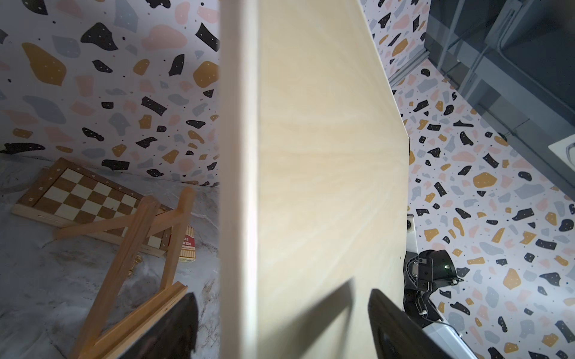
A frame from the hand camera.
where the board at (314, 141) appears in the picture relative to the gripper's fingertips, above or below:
Above.
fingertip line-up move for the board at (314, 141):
1.0 cm right and 7.0 cm up.
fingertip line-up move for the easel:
26.1 cm left and 21.9 cm down.
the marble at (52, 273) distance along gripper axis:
16.5 cm.
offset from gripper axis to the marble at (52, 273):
36.8 cm left and 17.0 cm down.
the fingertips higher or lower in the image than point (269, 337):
Higher.
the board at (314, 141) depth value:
6.8 cm.
